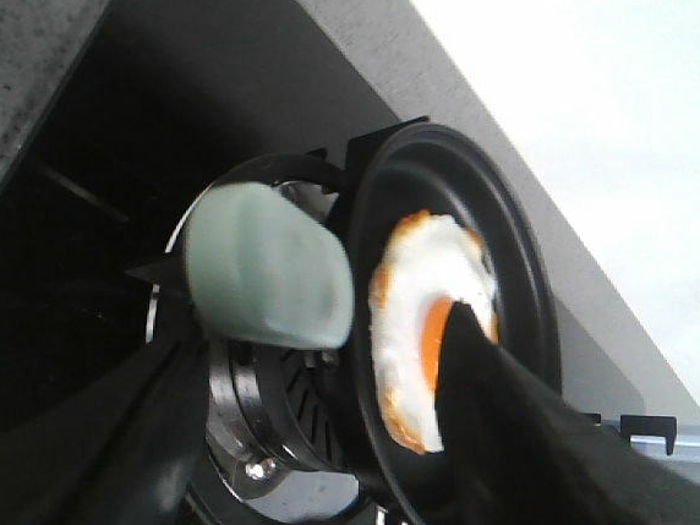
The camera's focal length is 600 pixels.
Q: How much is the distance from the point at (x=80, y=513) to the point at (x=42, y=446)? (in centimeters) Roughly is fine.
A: It's about 1 cm.
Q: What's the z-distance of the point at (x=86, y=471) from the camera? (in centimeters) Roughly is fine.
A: Its depth is about 7 cm.
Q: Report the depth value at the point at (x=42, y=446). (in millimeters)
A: Estimated at 74 mm.
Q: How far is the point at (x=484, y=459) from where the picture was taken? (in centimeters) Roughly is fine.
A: 10 cm.
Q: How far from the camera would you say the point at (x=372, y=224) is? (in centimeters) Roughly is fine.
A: The depth is 24 cm.
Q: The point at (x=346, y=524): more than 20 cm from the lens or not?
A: Yep.
